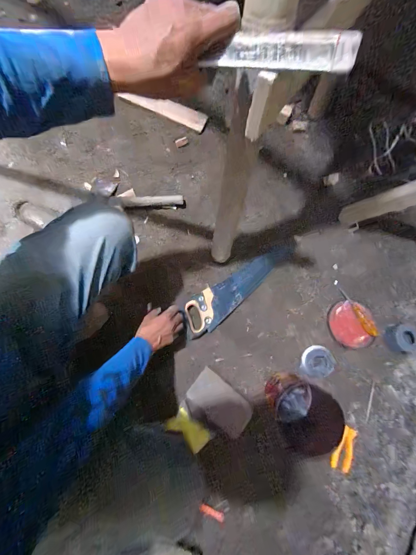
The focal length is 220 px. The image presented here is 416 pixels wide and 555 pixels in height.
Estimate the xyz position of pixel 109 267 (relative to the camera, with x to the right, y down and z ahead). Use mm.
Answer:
(-187, -18, 423)

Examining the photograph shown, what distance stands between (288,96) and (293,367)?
0.949 metres

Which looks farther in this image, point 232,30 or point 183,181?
point 183,181

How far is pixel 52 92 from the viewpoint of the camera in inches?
9.23

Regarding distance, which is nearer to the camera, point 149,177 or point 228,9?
point 228,9

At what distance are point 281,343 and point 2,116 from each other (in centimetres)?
74.9

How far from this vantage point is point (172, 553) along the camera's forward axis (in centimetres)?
56.5

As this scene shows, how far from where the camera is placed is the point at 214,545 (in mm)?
621

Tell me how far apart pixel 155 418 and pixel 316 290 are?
24.46 inches

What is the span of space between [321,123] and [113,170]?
769 millimetres

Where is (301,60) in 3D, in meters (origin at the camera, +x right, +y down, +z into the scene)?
(0.098, -0.227, 0.232)

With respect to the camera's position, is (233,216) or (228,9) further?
(233,216)

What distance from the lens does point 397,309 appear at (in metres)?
0.719

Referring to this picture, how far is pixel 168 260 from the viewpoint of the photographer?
2.428 feet

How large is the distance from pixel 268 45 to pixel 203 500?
90.1 centimetres

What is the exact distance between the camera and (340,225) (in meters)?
0.756

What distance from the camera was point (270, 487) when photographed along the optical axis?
60.8cm

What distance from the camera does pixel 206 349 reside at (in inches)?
27.29

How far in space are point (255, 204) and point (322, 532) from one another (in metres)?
0.983

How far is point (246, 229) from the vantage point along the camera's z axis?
766 millimetres

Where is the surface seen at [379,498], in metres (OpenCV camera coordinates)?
(0.478, 0.614, 0.618)

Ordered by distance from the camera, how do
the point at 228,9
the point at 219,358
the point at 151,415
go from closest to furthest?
the point at 228,9 < the point at 151,415 < the point at 219,358

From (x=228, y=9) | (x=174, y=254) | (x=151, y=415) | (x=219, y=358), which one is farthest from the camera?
(x=174, y=254)
